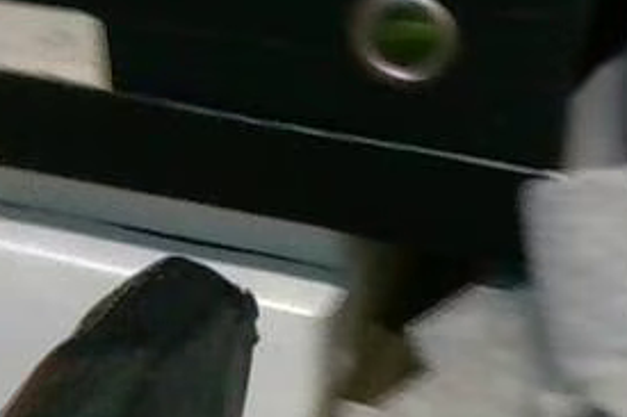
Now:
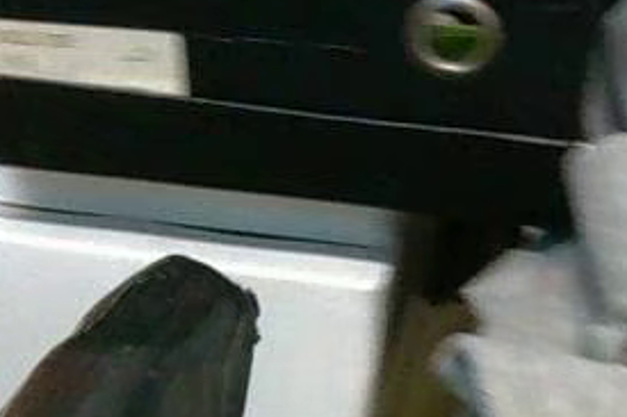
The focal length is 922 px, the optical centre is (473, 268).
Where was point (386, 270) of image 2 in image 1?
[336, 293]
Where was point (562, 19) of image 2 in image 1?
[530, 27]
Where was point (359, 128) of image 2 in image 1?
[295, 138]
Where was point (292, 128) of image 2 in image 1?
[221, 132]
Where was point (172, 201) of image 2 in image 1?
[108, 200]
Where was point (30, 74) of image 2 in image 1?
out of view
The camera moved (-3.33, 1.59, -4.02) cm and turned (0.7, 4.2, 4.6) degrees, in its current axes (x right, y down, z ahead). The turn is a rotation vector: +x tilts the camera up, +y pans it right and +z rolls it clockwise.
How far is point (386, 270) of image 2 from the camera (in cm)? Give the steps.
In image 1: (336, 293)
Lens distortion: small
With the camera's turn undone = (336, 293) rotated by (-0.7, -4.2, -4.6) degrees = (269, 318)
Shift in x = 269 - 386 = -117 px
Pixels from centre = 269 - 473 = -204 px
Depth = (focal length * move right - pixels from centre * move ahead) / shift = (922 * (-3.33) - (-204) * (-4.02)) / (-117) = (-3070.26 - 820.08) / (-117) = -3890.34 / (-117) = 33.3 cm
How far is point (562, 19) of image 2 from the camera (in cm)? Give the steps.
In image 1: (530, 27)
Lens distortion: small
With the camera's turn undone = (530, 27) rotated by (-0.7, -4.2, -4.6) degrees = (443, 38)
Shift in x = 443 - 562 = -119 px
Pixels from centre = 443 - 473 = -30 px
Depth = (focal length * move right - pixels from centre * move ahead) / shift = (922 * (-3.33) - (-30) * (-4.02)) / (-119) = (-3070.26 - 120.6) / (-119) = -3190.86 / (-119) = 26.8 cm
